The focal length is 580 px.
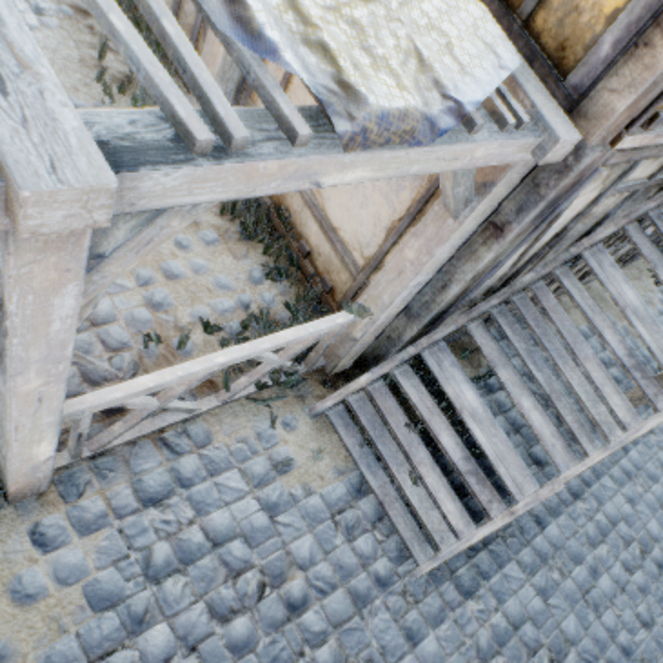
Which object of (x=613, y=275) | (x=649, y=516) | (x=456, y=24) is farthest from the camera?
(x=649, y=516)

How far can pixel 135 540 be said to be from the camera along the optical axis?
411 centimetres

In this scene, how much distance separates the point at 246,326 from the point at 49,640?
111 inches

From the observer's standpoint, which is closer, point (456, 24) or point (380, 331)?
point (456, 24)

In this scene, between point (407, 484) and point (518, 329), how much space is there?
69.7 inches

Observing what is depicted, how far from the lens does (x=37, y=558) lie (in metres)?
3.82

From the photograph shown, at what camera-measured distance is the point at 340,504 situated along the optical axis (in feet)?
16.1

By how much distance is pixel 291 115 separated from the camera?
2.31 metres

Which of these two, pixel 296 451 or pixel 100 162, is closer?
pixel 100 162

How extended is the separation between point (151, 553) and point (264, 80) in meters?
3.23

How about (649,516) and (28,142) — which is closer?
(28,142)

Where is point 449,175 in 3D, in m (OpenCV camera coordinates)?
(0.69, -0.87, 3.37)

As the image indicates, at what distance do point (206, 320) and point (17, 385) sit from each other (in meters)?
2.70

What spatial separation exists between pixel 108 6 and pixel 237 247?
3786 millimetres

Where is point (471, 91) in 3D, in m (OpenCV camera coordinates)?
(0.70, -1.15, 2.91)

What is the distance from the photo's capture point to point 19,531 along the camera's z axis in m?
3.88

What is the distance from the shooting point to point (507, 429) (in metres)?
6.20

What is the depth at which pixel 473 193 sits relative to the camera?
3.71m

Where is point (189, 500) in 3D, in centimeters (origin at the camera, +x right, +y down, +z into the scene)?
(-105, 130, 441)

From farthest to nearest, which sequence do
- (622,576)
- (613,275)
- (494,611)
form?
(622,576) → (613,275) → (494,611)

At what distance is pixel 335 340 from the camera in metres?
5.07

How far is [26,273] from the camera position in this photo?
6.83 ft

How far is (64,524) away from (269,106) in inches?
123
